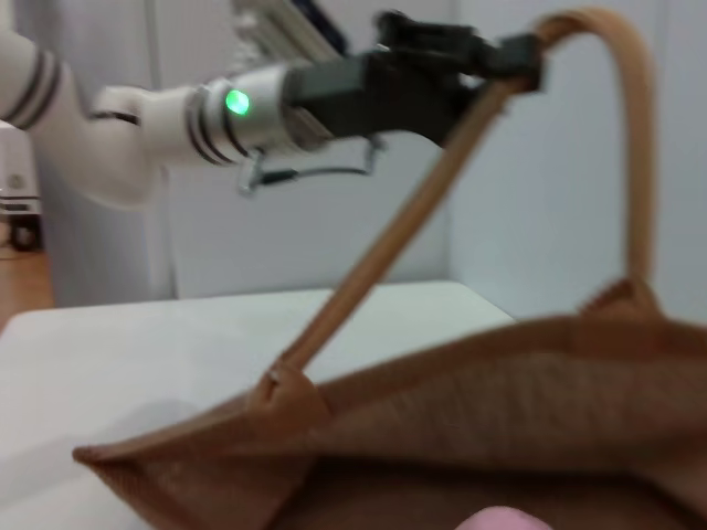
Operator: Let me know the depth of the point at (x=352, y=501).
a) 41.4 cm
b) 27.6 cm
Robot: a
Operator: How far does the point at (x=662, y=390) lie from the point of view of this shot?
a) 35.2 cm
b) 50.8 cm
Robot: a
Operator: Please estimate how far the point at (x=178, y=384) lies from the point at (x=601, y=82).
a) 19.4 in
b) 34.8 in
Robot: a
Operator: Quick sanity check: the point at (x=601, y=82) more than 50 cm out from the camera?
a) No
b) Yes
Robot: b
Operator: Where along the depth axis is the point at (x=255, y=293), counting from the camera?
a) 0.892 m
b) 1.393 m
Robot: a
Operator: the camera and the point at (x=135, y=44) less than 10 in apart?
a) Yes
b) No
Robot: b
